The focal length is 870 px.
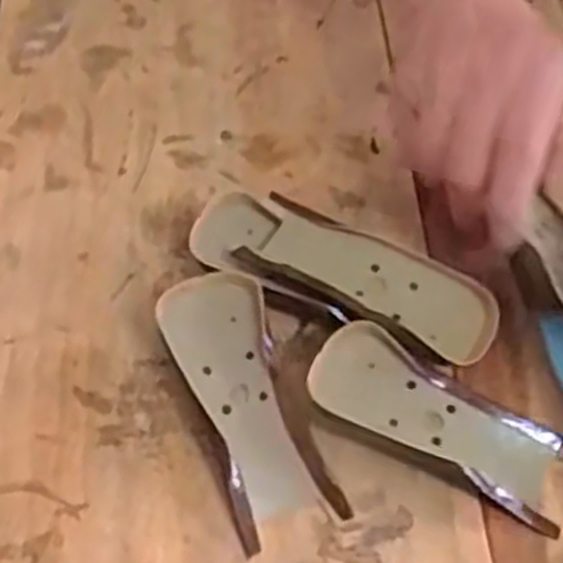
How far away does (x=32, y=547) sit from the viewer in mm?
348

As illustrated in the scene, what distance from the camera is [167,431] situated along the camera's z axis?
0.38m

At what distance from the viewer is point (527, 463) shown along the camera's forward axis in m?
0.38

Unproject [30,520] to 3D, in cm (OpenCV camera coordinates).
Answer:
(-10.3, 9.8, 35.4)

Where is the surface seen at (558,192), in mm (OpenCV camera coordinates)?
(149, -48, 468)

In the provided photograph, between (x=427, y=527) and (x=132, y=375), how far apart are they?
0.483 feet

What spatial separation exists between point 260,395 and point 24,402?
10.4 centimetres

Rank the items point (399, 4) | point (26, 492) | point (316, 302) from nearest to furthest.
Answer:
point (26, 492), point (316, 302), point (399, 4)

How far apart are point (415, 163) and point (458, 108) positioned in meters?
0.05

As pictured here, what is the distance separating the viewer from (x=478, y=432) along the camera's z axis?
1.246ft

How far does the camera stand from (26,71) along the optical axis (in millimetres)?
500

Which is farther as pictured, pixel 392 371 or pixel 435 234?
pixel 435 234

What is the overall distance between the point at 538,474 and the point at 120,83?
30.7 cm

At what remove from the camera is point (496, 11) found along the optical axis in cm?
42.5

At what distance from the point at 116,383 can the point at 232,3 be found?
0.27 metres

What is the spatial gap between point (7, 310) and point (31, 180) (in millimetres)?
80

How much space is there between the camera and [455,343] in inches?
15.52

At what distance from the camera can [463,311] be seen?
0.40 meters

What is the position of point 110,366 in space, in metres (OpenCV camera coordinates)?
(-0.078, 0.039, 0.399)

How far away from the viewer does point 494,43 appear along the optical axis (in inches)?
16.50

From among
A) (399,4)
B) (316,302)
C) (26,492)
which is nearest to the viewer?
(26,492)

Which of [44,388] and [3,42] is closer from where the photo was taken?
[44,388]

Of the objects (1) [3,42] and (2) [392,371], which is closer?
(2) [392,371]
